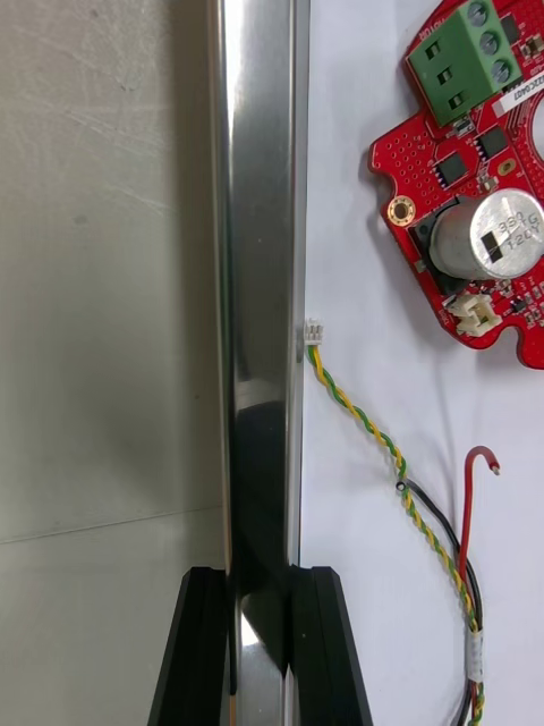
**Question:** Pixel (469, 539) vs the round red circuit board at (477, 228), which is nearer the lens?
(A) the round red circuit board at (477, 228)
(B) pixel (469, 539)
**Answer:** (A) the round red circuit board at (477, 228)

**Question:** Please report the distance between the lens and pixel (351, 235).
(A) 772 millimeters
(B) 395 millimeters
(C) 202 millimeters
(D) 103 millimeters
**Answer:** (D) 103 millimeters

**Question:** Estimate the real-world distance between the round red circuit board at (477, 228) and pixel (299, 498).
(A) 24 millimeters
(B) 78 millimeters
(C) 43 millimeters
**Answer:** (B) 78 millimeters

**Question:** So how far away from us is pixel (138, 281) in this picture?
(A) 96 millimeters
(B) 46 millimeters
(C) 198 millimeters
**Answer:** (A) 96 millimeters

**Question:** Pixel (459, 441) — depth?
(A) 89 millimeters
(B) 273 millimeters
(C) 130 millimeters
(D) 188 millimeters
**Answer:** (C) 130 millimeters

